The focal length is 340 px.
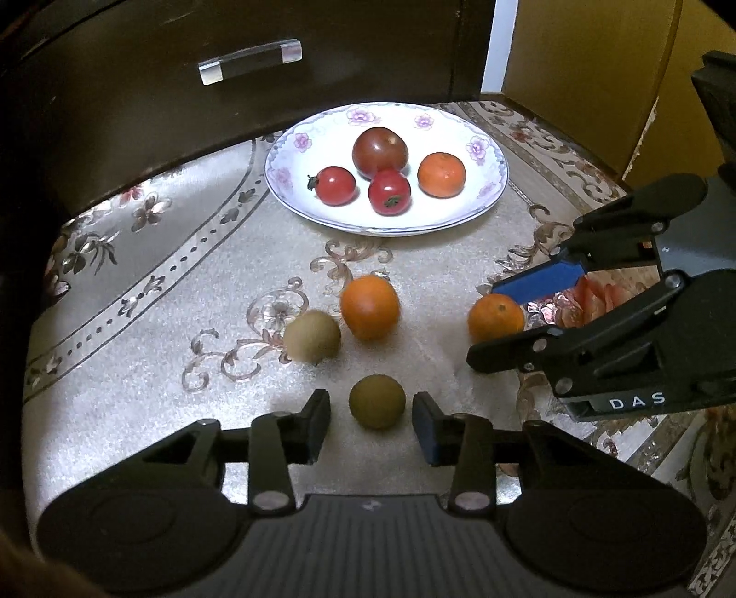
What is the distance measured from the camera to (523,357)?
5.72 inches

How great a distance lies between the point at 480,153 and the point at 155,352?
11.06 inches

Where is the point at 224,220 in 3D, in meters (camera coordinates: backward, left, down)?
(-0.243, 0.114, -0.076)

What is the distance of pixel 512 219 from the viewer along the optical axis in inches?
9.52

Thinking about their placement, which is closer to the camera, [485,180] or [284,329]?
[284,329]

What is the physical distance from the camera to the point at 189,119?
24.8cm

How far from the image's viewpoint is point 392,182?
0.216m

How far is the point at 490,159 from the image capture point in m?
0.238

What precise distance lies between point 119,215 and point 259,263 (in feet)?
0.567

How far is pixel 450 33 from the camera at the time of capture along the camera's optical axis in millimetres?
271

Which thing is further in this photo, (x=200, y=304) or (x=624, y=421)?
(x=200, y=304)

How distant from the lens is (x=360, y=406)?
0.146 metres

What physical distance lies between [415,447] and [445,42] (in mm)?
390

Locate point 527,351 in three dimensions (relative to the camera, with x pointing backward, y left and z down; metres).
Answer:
(-0.142, -0.071, 0.015)

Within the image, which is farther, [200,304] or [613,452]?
[200,304]

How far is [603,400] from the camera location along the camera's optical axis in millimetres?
101

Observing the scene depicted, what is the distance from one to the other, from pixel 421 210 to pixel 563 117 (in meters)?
0.741

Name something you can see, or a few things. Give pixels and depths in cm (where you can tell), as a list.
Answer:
- kiwi (377, 401): 14.5 cm
- clear bar handle (251, 61)
- yellow-tan wall panel (584, 69): 51.3 cm
